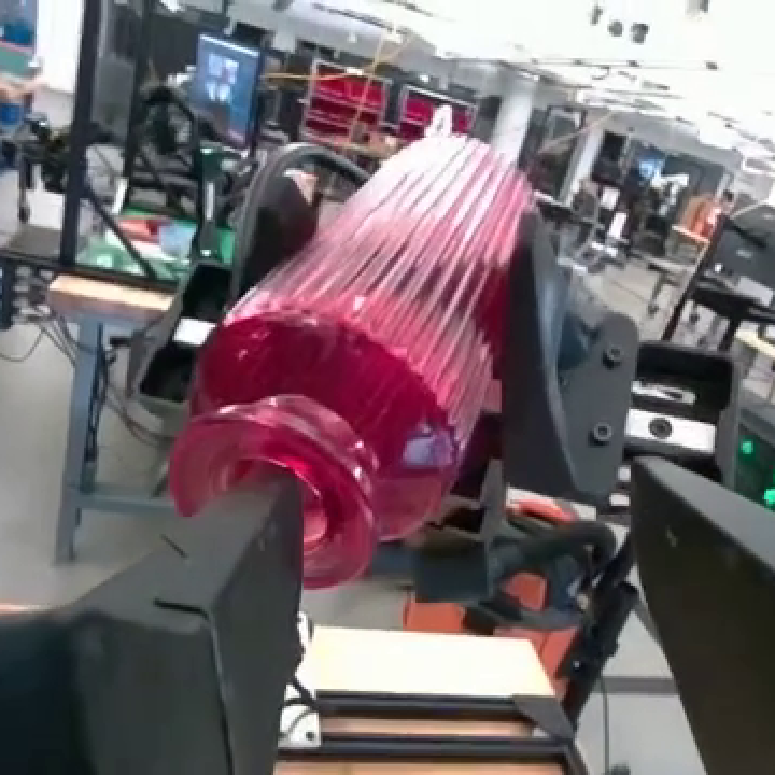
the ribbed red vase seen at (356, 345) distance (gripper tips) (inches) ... 1.5
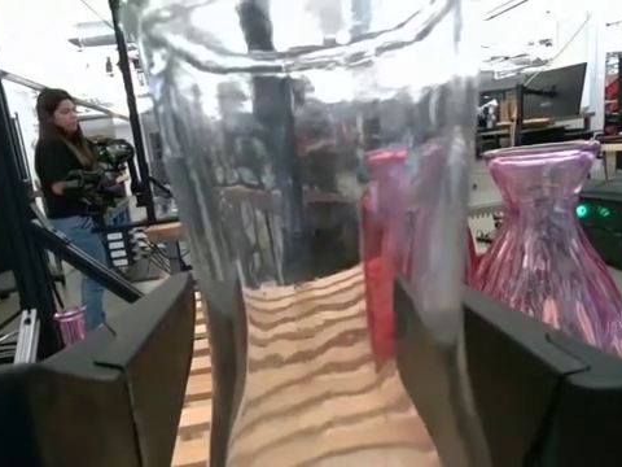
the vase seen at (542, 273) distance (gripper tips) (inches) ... 3.7
